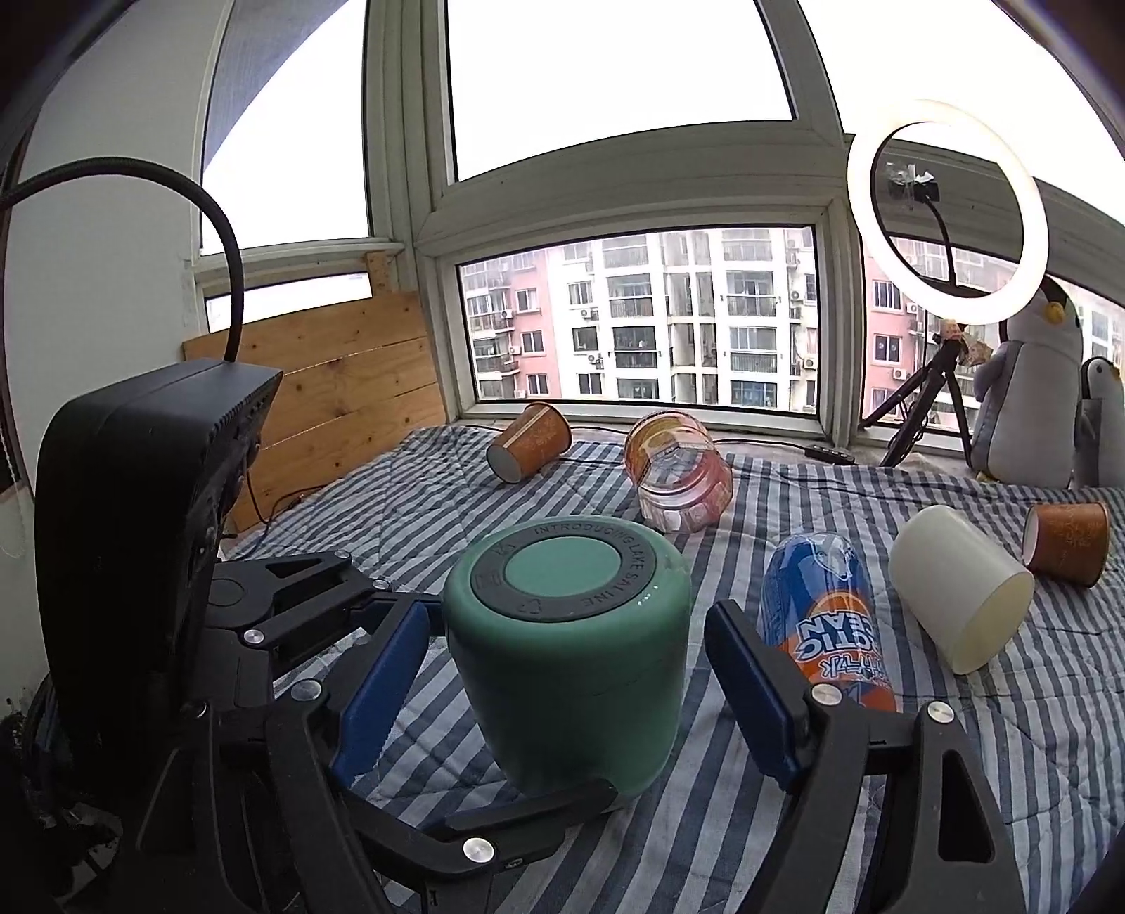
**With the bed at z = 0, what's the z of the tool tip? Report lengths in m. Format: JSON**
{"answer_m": 0.11}

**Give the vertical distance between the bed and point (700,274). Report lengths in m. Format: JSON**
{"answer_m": 0.22}

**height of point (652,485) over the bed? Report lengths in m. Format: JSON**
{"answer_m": 0.04}

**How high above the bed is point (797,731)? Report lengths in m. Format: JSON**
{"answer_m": 0.12}

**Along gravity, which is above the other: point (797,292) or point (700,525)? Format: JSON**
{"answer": "point (797,292)"}

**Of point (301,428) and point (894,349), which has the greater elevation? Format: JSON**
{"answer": "point (894,349)"}

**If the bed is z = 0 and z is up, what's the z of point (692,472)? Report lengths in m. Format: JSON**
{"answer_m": 0.05}

